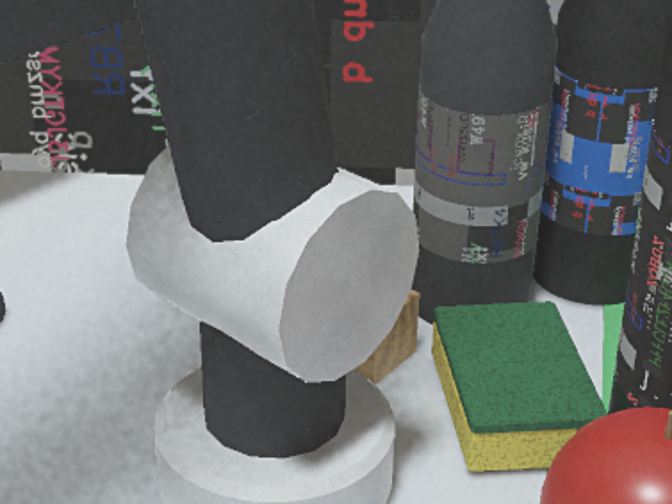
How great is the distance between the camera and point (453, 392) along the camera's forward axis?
0.557 metres

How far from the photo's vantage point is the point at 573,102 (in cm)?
60.2

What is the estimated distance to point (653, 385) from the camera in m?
0.500

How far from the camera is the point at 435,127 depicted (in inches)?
22.93

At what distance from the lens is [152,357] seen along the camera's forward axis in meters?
0.606

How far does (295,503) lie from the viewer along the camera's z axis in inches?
18.81

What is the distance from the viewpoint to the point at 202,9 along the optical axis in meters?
0.383

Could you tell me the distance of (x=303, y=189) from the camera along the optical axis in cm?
43.2

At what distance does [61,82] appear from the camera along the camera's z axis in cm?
112.3
